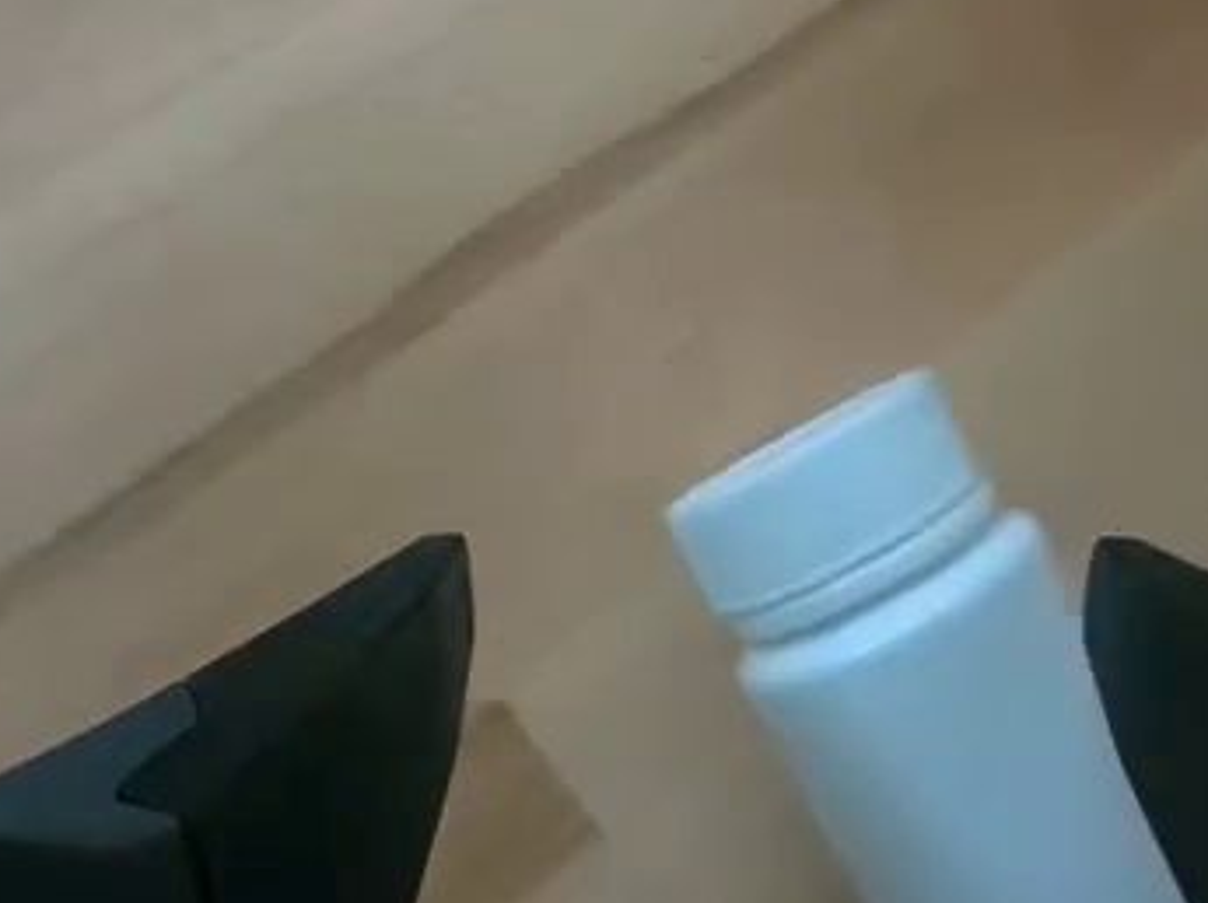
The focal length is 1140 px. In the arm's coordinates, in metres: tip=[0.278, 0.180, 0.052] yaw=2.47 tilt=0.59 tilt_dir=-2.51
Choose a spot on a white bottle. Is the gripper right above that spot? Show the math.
White bottle: pixel (933, 712)
Going straight down, the gripper lands at: (699, 602)
Gap right in the picture ≈ 0.020 m
Gap up in the picture ≈ -0.012 m
Picture right, in the arm's axes = (cos(yaw), sin(yaw)) = (cos(2.47), sin(2.47)) = (-0.783, 0.622)
Picture up, in the arm's axes = (-sin(yaw), cos(yaw)) = (-0.622, -0.783)
Move = gap right * picture right + gap up * picture up = 0.020 * (-0.783, 0.622) + (-0.012) * (-0.622, -0.783) = (-0.008, 0.022) m
New position = tip + move = (0.278, 0.180) + (-0.008, 0.022) = (0.270, 0.202) m
Length of the move = sqrt((-0.008)^2 + 0.022^2) = 0.023 m
Lined up (within 0.02 m)? 0.023 >= 0.02, so no
